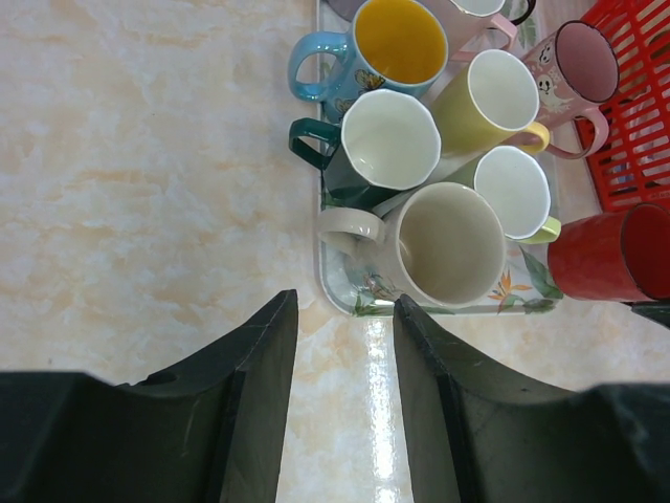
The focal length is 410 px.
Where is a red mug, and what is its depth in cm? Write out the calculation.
Position in the image: (610, 256)
Opposite edges: (609, 214), (609, 300)
Size in the image = 300 − 214 = 86 px
Actual size ≈ 8.1 cm
Depth = focal length × actual size ÷ size in the image = 410 × 8.1 ÷ 86 = 38.6 cm
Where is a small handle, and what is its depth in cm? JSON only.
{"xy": [329, 42], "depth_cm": 33.0}
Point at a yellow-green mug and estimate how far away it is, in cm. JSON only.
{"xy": [506, 175], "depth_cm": 36.4}
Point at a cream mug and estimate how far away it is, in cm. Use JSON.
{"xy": [436, 250], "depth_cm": 37.6}
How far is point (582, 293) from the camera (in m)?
0.413
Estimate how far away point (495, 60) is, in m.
0.380
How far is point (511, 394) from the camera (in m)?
0.063
